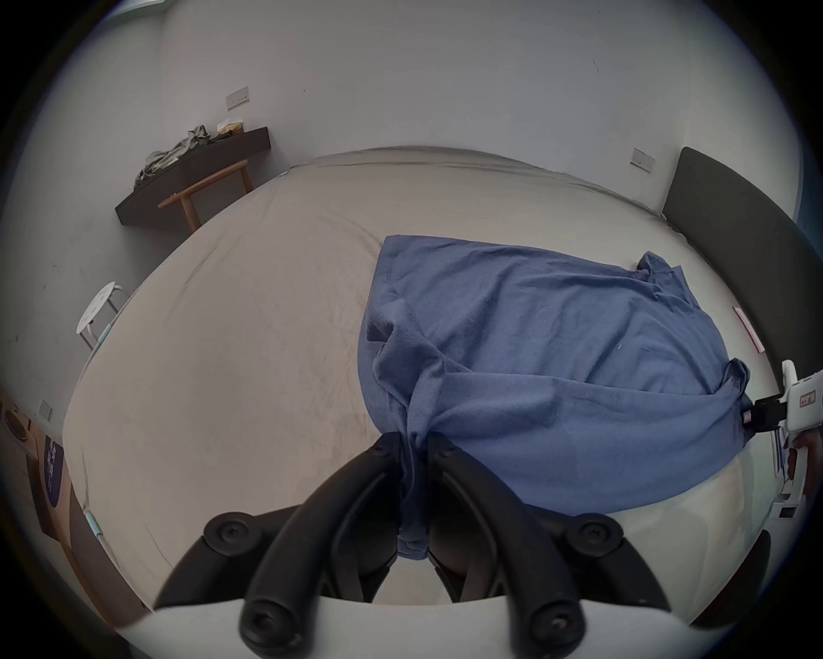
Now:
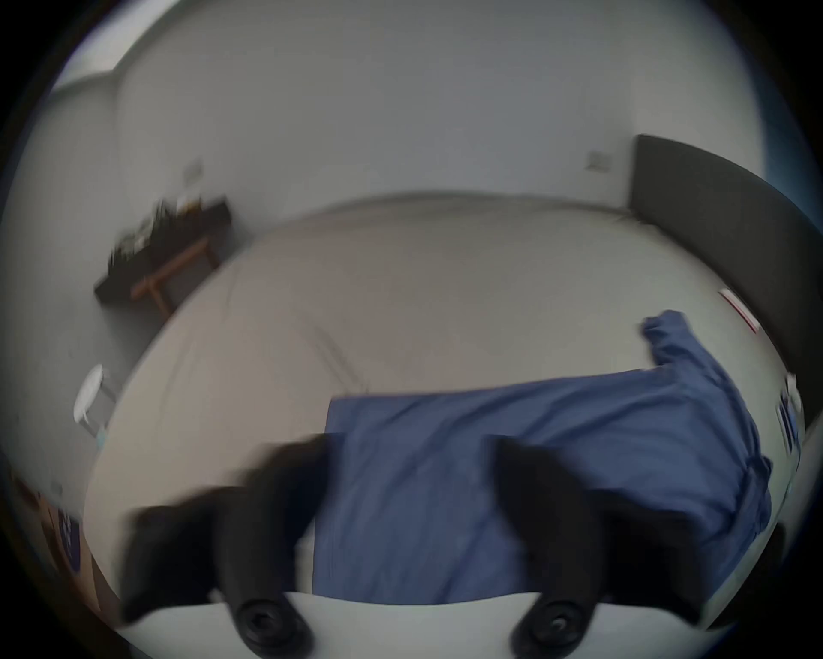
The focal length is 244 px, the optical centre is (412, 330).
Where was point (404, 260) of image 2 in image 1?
[450, 194]
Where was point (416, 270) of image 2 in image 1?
[461, 202]
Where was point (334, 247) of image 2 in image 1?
[380, 176]
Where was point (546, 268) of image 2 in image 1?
[579, 228]
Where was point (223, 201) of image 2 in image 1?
[265, 128]
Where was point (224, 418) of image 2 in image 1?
[256, 290]
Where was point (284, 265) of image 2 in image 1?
[329, 185]
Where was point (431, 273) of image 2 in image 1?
[474, 206]
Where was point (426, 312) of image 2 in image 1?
[470, 230]
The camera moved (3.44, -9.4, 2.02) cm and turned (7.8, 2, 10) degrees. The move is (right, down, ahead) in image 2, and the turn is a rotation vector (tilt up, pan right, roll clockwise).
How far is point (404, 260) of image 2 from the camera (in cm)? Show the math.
In image 1: (450, 194)
Lens distortion: too large to triangulate
Estimated depth ≈ 50.3 cm
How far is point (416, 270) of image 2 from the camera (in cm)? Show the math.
In image 1: (461, 202)
Lens distortion: too large to triangulate
Estimated depth ≈ 46.3 cm
